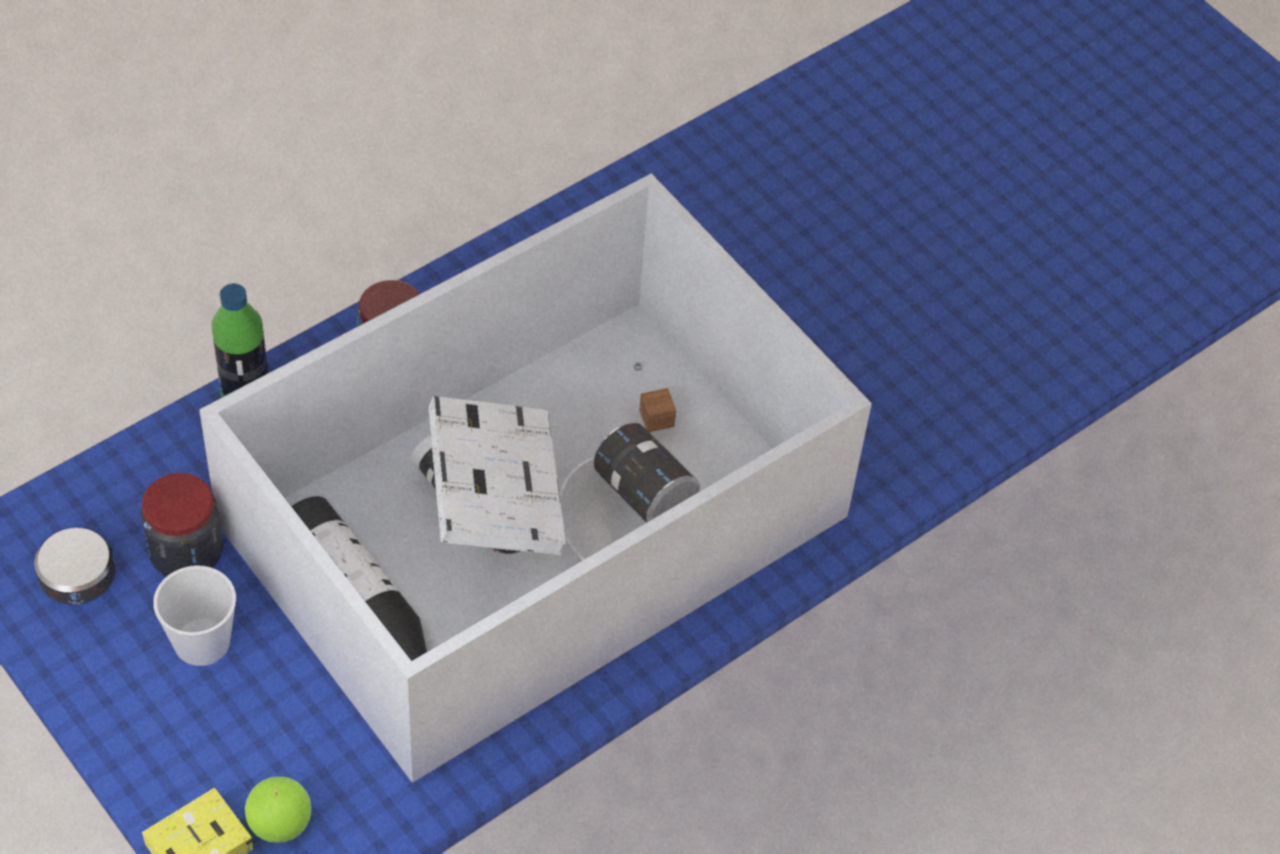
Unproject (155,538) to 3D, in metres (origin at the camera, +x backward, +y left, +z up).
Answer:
(-2.704, 0.529, -0.122)

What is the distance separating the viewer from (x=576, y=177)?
12.992ft

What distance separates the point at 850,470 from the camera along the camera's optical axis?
9.111 feet

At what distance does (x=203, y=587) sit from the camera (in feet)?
8.85

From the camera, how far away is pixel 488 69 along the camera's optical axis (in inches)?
160.97

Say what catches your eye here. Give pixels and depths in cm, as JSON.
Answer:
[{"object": "cube", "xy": [657, 410], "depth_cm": 289.3}, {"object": "cup", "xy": [196, 613], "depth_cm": 272.6}]

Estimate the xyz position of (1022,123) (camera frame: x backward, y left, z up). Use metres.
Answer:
(-3.243, -0.501, 0.397)

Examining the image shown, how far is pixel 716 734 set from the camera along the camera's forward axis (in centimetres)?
338.0

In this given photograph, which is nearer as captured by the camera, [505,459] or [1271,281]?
[505,459]

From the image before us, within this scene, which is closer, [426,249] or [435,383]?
[435,383]

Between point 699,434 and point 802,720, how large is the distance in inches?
25.26

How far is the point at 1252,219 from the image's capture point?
3.17 metres

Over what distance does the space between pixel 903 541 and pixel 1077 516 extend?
835 mm

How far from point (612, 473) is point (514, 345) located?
24.2 cm

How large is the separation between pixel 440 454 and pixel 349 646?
0.23 meters

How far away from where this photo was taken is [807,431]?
8.725 feet

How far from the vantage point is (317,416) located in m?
2.76

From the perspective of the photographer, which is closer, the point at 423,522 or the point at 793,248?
the point at 423,522
